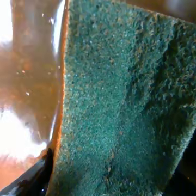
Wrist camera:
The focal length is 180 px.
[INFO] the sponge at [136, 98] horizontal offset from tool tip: 0.5 in right
